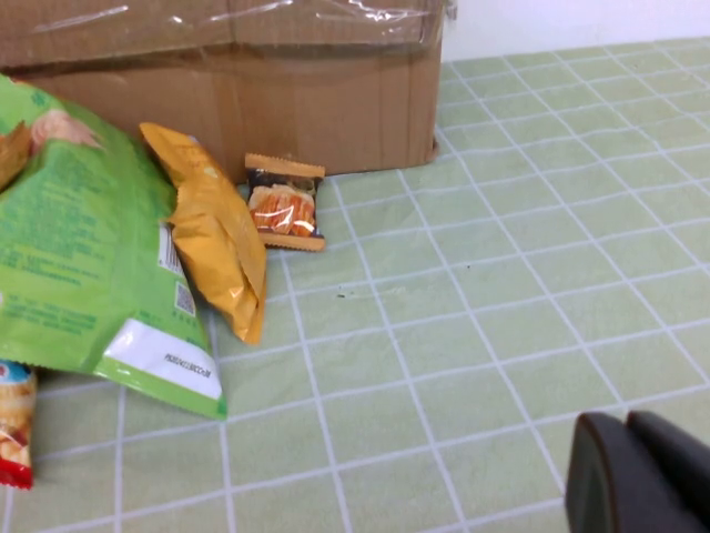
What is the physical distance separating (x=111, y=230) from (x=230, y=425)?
107 mm

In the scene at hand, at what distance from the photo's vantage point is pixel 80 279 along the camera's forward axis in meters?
0.29

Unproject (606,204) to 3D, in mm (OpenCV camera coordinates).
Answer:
(166, -51, 444)

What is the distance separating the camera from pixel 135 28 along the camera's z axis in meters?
0.39

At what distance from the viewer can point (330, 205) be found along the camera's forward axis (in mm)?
454

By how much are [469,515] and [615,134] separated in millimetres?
338

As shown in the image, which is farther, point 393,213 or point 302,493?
point 393,213

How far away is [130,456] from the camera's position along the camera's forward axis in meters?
0.31

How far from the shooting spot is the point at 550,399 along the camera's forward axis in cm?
33.0

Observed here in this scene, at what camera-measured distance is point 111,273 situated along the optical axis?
298mm

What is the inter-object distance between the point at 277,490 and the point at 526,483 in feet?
0.36

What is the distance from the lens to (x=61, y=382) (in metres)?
0.35

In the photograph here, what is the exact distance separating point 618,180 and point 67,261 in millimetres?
357

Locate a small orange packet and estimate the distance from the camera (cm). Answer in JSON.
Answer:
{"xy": [285, 203], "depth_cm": 42.2}

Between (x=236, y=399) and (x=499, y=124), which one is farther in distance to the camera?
(x=499, y=124)

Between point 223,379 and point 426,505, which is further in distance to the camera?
point 223,379

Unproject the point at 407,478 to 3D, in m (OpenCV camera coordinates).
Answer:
(0.025, 0.087, 0.300)

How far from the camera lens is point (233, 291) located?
354 millimetres
